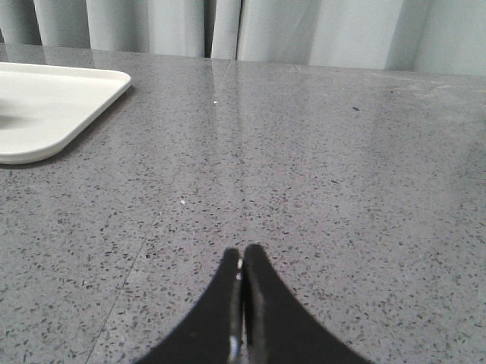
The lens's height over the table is 15 centimetres.
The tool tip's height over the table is 6 centimetres.
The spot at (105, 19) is 4 centimetres above the table.
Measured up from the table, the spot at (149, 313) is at 0 centimetres.
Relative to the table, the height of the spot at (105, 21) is 4 centimetres.
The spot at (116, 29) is 3 centimetres above the table.
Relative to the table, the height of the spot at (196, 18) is 6 centimetres.
